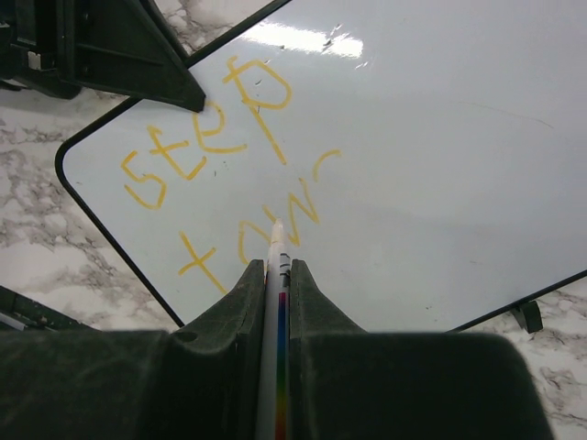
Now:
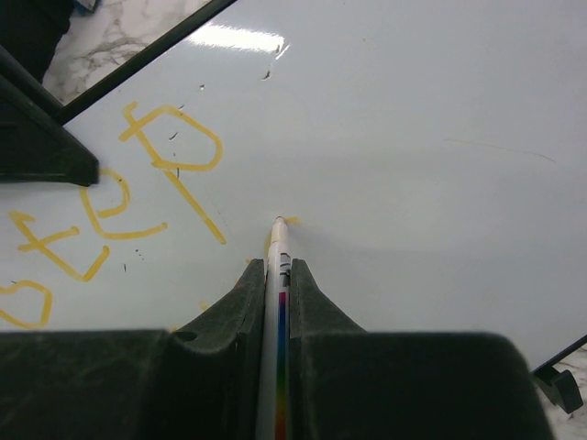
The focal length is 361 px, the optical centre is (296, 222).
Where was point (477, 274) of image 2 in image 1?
[476, 219]
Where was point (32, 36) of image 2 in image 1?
out of view
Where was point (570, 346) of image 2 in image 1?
[543, 285]
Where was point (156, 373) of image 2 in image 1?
on the gripper
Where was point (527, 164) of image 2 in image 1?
[536, 133]
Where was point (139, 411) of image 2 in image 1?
on the gripper
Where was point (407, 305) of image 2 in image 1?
[415, 237]
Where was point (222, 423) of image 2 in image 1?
on the gripper
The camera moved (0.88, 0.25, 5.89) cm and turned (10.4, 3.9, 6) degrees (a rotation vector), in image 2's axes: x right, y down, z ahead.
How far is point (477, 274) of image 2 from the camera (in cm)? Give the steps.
In image 1: (476, 219)
Lens distortion: small
Without the rotation = (476, 219) rotated by (-10.4, -3.9, -6) degrees = (450, 267)
Shift in x = 450 - 477 = -27 px
Pixels from centre = 450 - 296 = 154 px
Depth = (focal length * move right - pixels from centre * move ahead) / shift = (361 * 0.88 - 154 * 5.89) / (-27) = (317.68 - 907.06) / (-27) = -589.38 / (-27) = 21.8 cm
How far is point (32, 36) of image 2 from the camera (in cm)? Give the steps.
In image 1: out of view, so can't triangulate
Depth ≈ 47.9 cm
